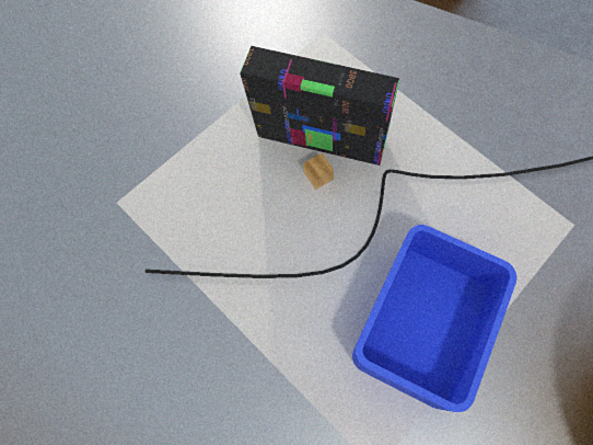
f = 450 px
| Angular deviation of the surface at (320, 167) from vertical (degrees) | 90 |
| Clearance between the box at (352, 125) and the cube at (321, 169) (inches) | 0.5 |
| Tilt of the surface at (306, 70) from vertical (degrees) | 90 |
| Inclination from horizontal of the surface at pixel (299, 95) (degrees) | 90 |
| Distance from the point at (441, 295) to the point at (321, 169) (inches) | 7.4 |
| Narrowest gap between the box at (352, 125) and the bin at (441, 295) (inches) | 4.1 |
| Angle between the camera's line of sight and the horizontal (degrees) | 69 |
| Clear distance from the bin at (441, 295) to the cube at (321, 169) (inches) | 4.5 |
